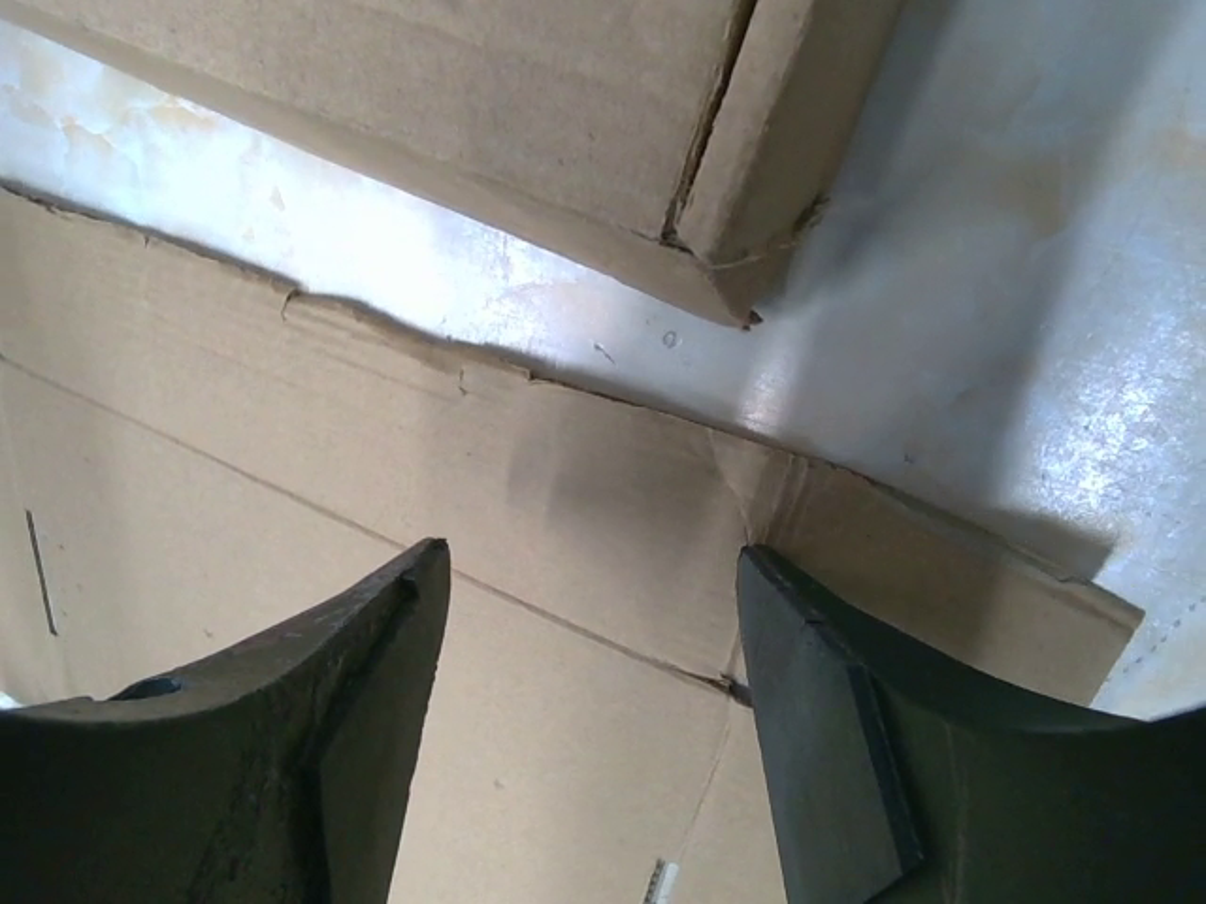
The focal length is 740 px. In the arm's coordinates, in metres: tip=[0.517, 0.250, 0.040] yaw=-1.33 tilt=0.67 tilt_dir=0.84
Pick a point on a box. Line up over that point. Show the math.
Box: pixel (651, 140)
Where the gripper would land: (614, 528)
Gap right in the picture ≈ 0.030 m
Gap up in the picture ≈ 0.074 m
Picture right, in the arm's axes = (cos(yaw), sin(yaw)) = (cos(-1.33), sin(-1.33)) = (0.238, -0.971)
Picture up, in the arm's axes = (-sin(yaw), cos(yaw)) = (0.971, 0.238)
Move = gap right × picture right + gap up × picture up = 0.030 × (0.238, -0.971) + 0.074 × (0.971, 0.238) = (0.079, -0.012) m
New position = tip + move = (0.517, 0.250) + (0.079, -0.012) = (0.596, 0.238) m
Length of the move = √(0.079² + (-0.012)²) = 0.080 m
Already lined up (within 0.02 m)? 0.080 ≥ 0.02, so no
